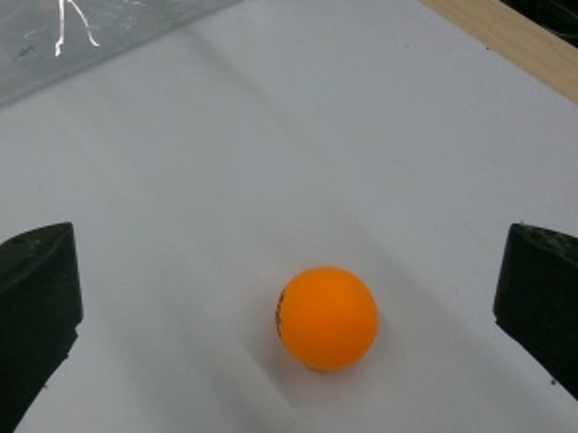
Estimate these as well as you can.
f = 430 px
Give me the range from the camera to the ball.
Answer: About 15.6 cm
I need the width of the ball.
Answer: About 3.8 cm
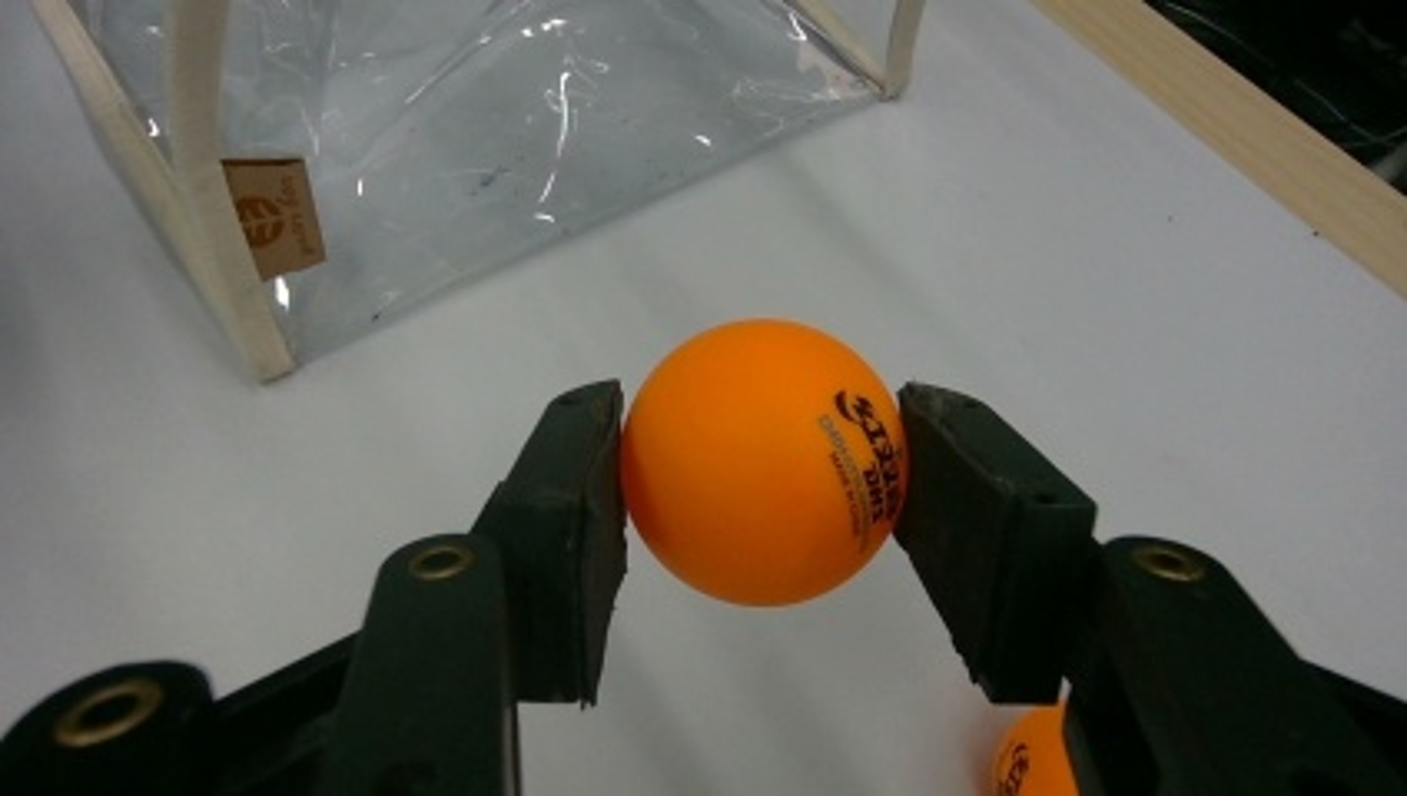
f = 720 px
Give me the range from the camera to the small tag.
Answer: About 17.7 cm
